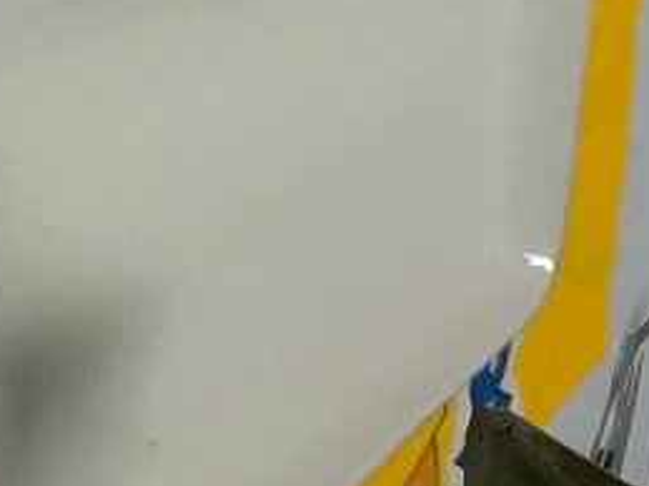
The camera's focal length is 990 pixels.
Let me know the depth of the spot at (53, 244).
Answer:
18.1cm
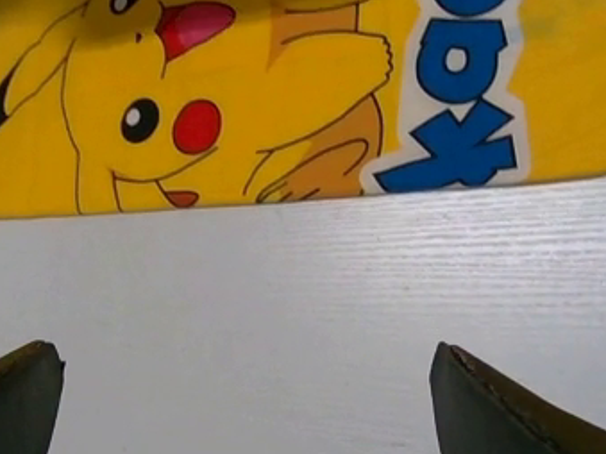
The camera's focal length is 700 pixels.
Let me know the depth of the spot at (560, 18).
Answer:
36.2cm
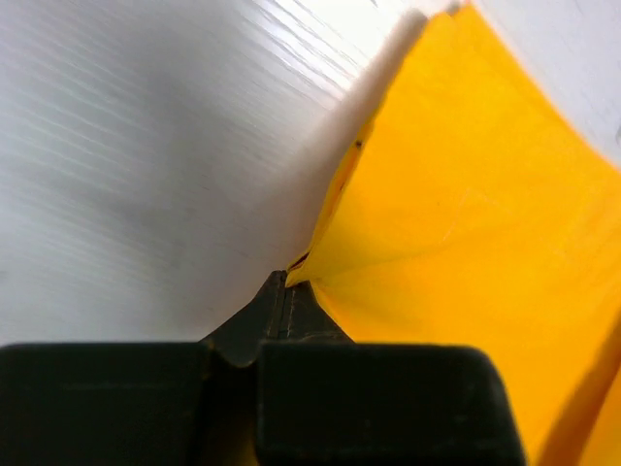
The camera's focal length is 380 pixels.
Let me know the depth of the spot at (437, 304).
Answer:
19.4cm
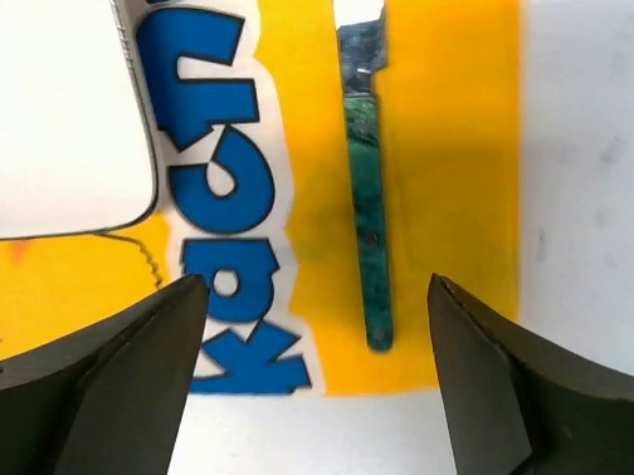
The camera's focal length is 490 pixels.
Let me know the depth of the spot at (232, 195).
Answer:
21.0cm
